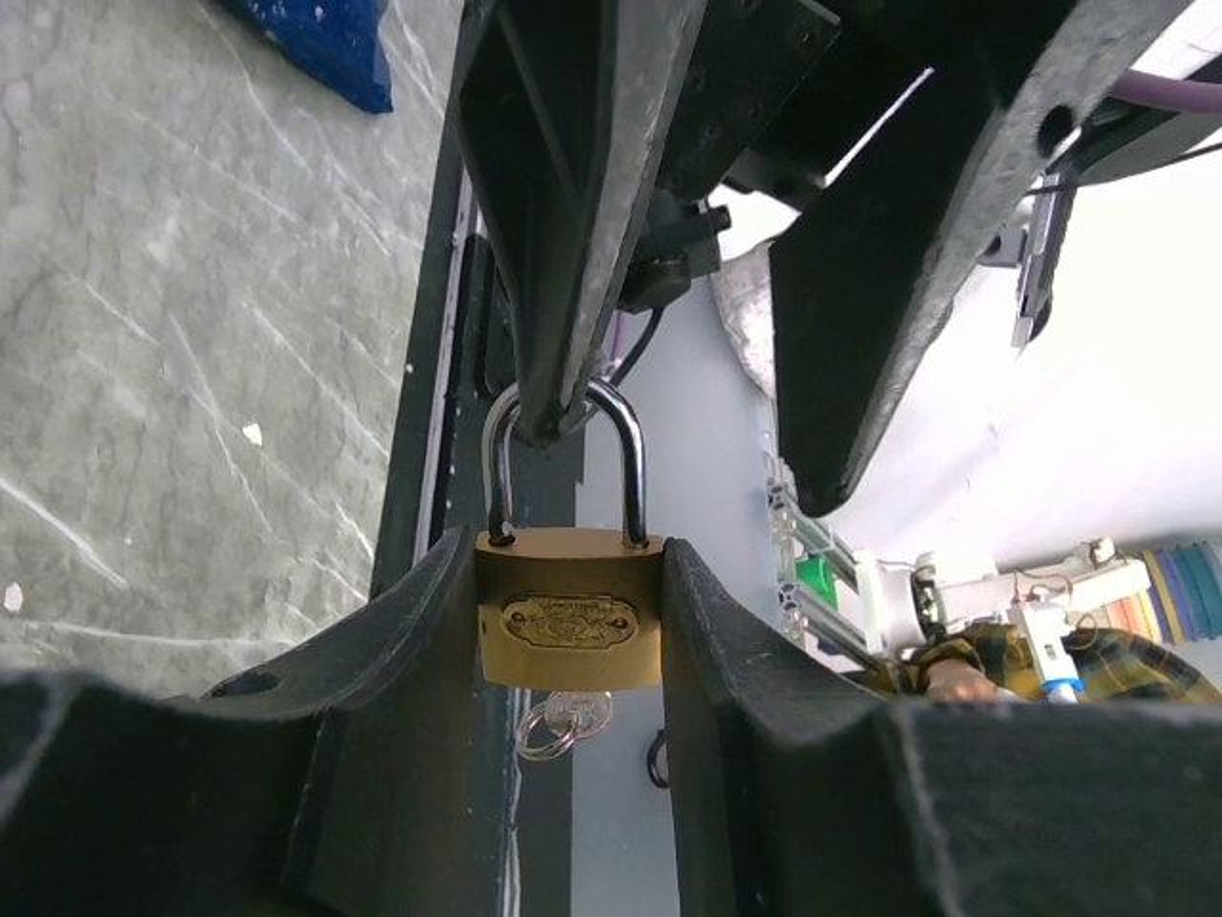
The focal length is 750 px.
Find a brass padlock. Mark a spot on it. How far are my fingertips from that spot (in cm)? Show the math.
Where the fingertips would meet: pixel (578, 552), depth ≈ 14.9 cm
Brass padlock: pixel (569, 597), depth ≈ 14.3 cm
Ahead = object depth - fingertip depth = 14.3 - 14.9 = -0.6 cm
Right of the fingertips ≈ -0.1 cm
Down from the fingertips ≈ 0.8 cm
Distance = sqrt(ahead^2 + right^2 + down^2) = sqrt((-0.6)^2 + (-0.1)^2 + 0.8^2) = 1.0 cm
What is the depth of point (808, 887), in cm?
5.1
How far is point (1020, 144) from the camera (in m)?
0.125
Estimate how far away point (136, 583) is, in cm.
25.8
